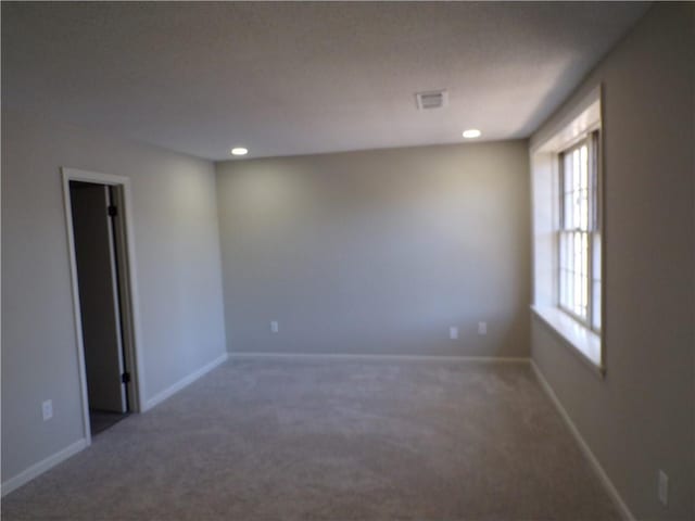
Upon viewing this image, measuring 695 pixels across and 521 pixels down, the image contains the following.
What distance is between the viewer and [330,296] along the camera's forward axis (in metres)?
5.06

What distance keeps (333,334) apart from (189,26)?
3787 mm

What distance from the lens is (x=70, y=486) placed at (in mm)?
2727

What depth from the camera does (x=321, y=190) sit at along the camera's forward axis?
497 centimetres

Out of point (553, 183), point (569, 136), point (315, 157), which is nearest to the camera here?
point (569, 136)

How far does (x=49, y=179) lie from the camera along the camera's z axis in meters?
3.02

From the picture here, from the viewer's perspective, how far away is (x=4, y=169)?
2.70 m

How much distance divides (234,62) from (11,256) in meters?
1.84

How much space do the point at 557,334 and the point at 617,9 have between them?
2.30m

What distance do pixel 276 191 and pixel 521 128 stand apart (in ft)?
8.54

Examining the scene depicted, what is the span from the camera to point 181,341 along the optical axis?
4.46 metres

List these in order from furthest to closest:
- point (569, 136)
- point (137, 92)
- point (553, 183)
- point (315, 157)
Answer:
point (315, 157) → point (553, 183) → point (569, 136) → point (137, 92)

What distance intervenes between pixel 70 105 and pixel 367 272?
10.2 feet

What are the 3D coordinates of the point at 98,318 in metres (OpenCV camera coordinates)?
(-2.12, 0.49, 3.87)

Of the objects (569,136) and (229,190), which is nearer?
(569,136)

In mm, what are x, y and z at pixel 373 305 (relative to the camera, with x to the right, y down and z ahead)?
(279, 494, 4969)

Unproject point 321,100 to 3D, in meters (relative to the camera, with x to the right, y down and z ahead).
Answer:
(-0.16, -1.01, 2.85)

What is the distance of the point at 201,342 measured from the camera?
15.9ft

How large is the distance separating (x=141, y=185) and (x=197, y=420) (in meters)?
2.04

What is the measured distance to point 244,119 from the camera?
3.28m

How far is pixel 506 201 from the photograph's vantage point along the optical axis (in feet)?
15.0

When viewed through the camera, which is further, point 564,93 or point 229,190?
point 229,190

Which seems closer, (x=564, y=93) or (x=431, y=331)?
(x=564, y=93)
